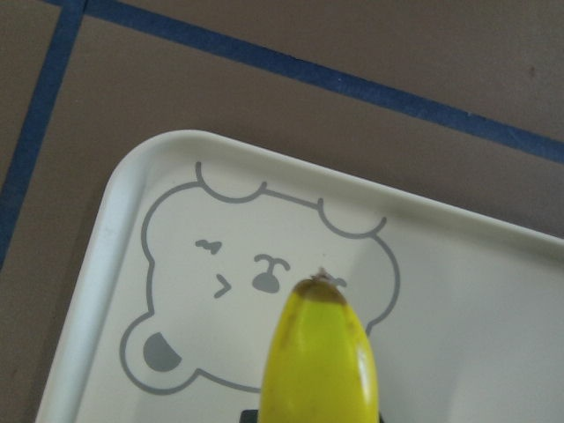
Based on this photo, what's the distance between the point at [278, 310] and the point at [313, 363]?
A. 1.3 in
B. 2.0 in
B
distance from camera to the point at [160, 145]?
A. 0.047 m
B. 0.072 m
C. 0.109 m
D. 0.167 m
D
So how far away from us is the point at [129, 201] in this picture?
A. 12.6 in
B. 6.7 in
B
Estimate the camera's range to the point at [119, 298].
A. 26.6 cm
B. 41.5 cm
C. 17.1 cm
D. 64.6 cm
C
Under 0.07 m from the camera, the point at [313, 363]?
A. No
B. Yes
A
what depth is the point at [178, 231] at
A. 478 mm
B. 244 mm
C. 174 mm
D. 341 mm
C
